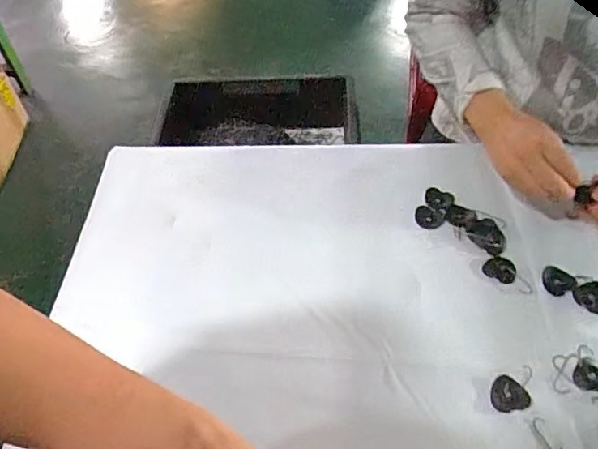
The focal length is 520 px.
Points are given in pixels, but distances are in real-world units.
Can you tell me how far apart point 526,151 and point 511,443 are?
30.3cm

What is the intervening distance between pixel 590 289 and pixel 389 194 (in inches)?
10.01

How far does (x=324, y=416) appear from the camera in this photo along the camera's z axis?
0.494 m

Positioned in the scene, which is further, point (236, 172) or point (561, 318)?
point (236, 172)

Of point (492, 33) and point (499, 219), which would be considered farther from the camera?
point (492, 33)

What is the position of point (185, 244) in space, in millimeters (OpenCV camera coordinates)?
(-140, 24, 637)

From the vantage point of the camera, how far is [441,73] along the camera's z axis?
0.692 metres

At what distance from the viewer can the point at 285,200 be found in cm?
67.2

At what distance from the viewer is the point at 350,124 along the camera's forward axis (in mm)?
987

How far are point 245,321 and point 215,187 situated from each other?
0.670 ft

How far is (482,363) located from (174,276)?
0.355 m

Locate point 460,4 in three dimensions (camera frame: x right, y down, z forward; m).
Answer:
(0.213, -0.290, 0.678)

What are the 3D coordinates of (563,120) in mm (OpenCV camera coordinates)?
(347, -136, 670)

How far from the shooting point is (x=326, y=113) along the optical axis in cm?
99.4

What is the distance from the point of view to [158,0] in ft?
7.464

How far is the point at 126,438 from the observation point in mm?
293

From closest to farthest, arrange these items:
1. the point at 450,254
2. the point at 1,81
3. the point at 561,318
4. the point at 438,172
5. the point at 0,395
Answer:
the point at 0,395 < the point at 561,318 < the point at 450,254 < the point at 438,172 < the point at 1,81

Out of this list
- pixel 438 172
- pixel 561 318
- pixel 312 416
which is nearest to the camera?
pixel 312 416

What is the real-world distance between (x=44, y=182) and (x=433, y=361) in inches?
56.10

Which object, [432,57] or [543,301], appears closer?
[543,301]

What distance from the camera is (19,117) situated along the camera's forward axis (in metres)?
1.614

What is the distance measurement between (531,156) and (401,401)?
300mm

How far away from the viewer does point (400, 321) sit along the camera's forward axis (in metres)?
0.553
